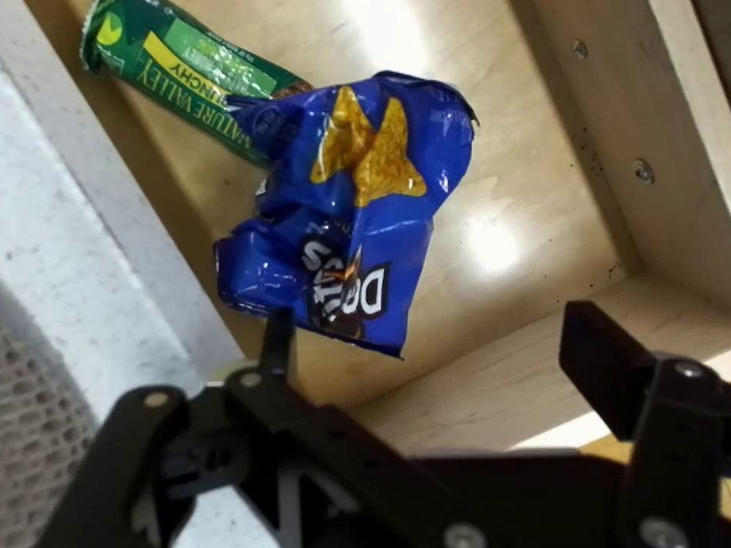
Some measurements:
farther from viewpoint the bag near 367,205 vs the spot at 508,272 = spot at 508,272
depth to the green Nature Valley bar near 176,68 (centimetres) = 26
the spot at 616,116-the spot at 28,290 closer to camera = spot at 28,290
the spot at 258,173 range from camera (centimetres) = 29
the spot at 317,119 camera depth (centimetres) = 20
